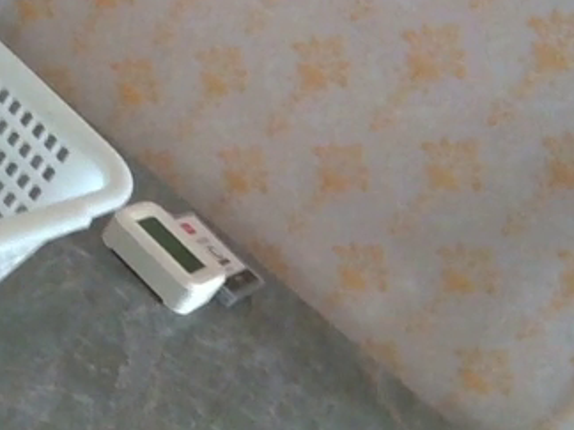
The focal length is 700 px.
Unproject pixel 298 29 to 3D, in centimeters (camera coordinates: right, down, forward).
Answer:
(0.9, -16.2, 62.2)

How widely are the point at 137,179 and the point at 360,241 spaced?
21.0 centimetres

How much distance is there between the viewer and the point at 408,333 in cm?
65.3

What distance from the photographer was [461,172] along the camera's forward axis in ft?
1.996

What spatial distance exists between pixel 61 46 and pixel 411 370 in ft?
1.546

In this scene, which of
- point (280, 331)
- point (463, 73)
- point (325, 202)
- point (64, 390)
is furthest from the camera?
point (325, 202)

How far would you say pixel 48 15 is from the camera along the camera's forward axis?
0.694 metres

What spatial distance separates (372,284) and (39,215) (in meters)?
0.414

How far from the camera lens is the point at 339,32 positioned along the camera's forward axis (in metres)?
0.612

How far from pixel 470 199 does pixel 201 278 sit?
25.3cm

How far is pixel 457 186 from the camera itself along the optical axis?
61.2 cm

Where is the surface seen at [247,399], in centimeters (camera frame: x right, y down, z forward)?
(-2.7, 12.2, 45.8)

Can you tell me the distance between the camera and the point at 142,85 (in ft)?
2.230

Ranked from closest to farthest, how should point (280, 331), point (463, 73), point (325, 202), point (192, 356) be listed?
point (192, 356)
point (280, 331)
point (463, 73)
point (325, 202)

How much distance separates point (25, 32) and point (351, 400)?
1.618 feet

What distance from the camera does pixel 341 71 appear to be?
620mm

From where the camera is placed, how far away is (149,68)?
674 millimetres

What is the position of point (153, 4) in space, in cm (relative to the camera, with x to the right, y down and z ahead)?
(-12.7, -19.9, 65.7)

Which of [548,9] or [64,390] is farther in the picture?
[548,9]

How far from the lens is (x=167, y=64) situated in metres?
0.667

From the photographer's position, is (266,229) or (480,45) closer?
(480,45)

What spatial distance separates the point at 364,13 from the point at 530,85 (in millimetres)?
145

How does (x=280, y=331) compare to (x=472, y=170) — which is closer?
(x=280, y=331)
